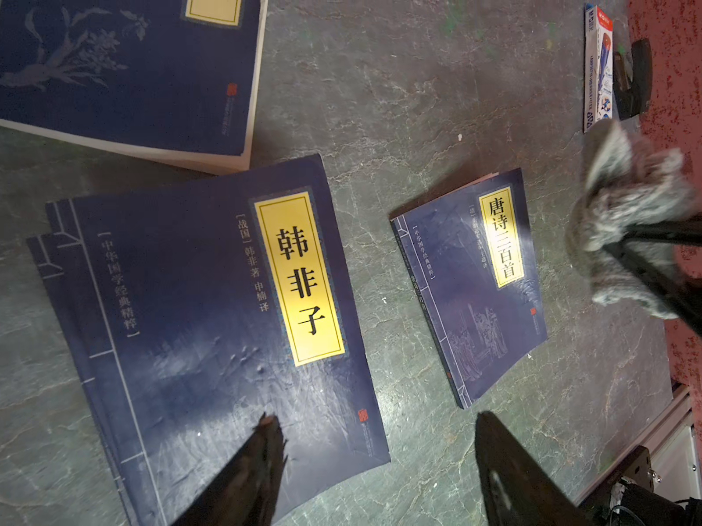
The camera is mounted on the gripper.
Is the cover at x=130, y=72 more than 500 mm from the gripper's fingertips in a straight line? -> no
In which horizontal direction in the image must the yellow title label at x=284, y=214 be moved to line up with the gripper? -> right
Which vertical direction in the image should the gripper move in to line up with the fuzzy grey-brown cloth at x=635, y=187? -> up
